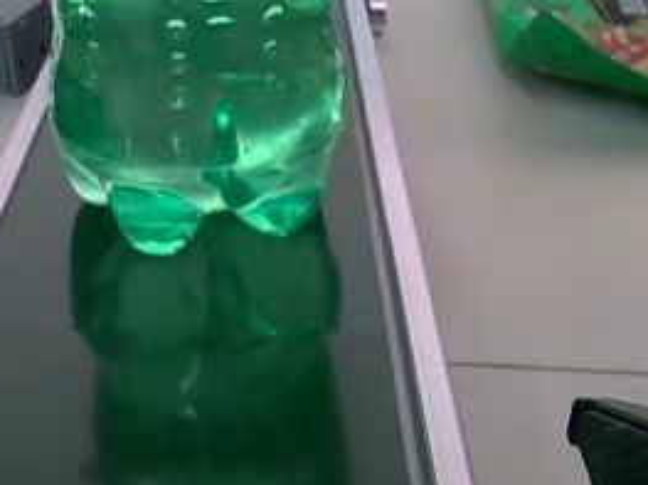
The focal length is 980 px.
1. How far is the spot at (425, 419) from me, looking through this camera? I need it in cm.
Looks like 15.9 cm.
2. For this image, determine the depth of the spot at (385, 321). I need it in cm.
18.3 cm, roughly.
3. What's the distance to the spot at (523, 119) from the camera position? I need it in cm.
It's 39.8 cm away.
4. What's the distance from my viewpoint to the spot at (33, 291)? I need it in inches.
It's roughly 7.5 in from the lens.
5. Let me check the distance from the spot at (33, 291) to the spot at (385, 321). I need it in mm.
Looks like 69 mm.
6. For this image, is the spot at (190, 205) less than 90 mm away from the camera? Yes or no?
No
